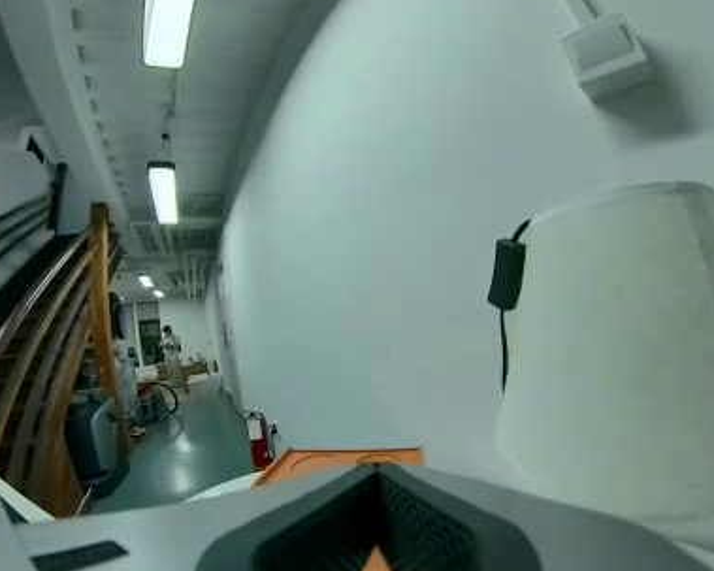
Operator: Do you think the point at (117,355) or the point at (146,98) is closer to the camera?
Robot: Of the point at (117,355) and the point at (146,98), the lower depth value goes to the point at (146,98).
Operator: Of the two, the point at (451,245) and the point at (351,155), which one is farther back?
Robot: Ranking the point at (451,245) and the point at (351,155) by depth, the farther comes out as the point at (351,155).
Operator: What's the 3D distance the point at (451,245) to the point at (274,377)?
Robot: The estimated distance from the point at (274,377) to the point at (451,245) is 129.0 cm.
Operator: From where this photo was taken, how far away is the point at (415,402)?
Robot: The camera is separated from the point at (415,402) by 53.9 cm.
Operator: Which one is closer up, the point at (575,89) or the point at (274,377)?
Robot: In this photo, of the point at (575,89) and the point at (274,377), the one closer to the camera is the point at (575,89).
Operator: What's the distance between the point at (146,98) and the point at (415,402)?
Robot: A string stretched from the point at (146,98) to the point at (415,402) would measure 227.2 cm.
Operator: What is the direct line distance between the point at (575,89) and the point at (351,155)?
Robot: The point at (575,89) and the point at (351,155) sit about 54.4 cm from each other.
